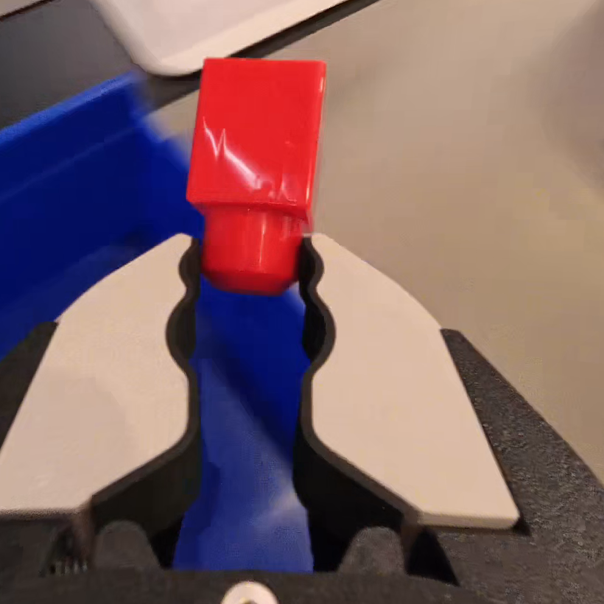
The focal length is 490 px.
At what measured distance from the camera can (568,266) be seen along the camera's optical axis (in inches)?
12.54

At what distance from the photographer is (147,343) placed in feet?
0.287

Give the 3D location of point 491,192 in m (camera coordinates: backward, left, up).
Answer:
(-0.324, -0.118, 0.072)

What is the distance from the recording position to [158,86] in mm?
304

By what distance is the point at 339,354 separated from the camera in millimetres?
90

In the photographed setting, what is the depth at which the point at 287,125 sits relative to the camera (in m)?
0.121

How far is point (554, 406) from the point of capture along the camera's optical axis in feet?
0.957

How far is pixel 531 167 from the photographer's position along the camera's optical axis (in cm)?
33.5

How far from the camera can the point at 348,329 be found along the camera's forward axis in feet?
0.315

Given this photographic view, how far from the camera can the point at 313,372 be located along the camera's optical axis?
0.283 ft
